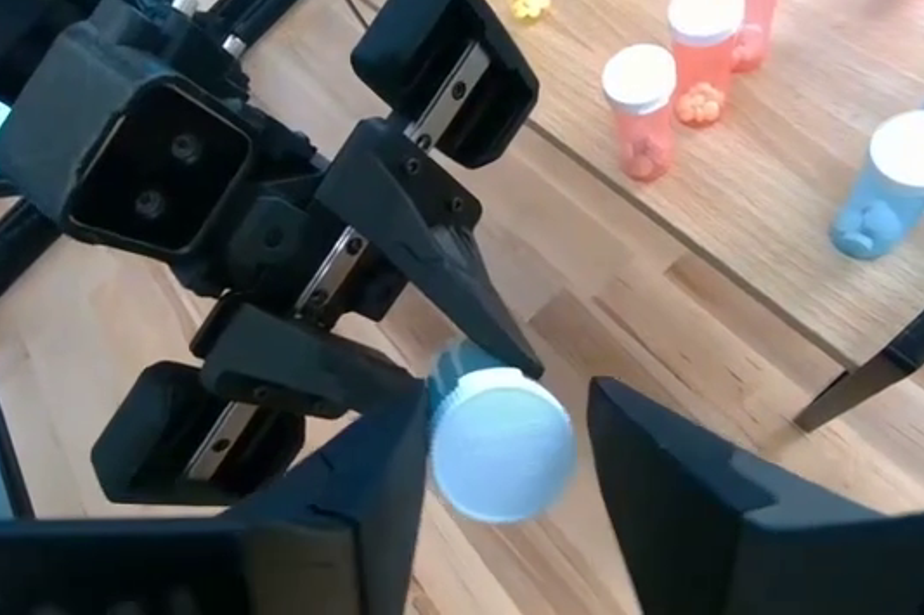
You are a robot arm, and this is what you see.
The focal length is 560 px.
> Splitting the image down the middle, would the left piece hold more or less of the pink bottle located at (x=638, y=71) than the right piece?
Less
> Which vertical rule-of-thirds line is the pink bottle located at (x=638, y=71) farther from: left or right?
Left
